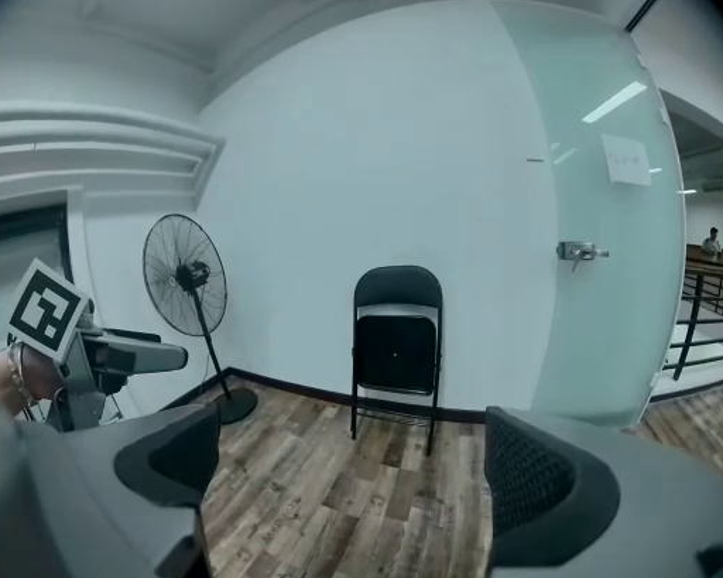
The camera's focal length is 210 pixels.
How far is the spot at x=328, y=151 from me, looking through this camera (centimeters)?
105.5 centimeters or so.
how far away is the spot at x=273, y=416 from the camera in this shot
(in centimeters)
It's roughly 126.2 centimeters from the lens.
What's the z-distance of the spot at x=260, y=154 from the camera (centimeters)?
Around 119.2 centimeters.
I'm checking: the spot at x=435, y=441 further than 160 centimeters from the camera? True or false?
False.
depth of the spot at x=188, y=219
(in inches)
The camera is 41.6 inches from the spot at x=188, y=219.
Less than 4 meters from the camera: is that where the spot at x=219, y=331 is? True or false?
True.
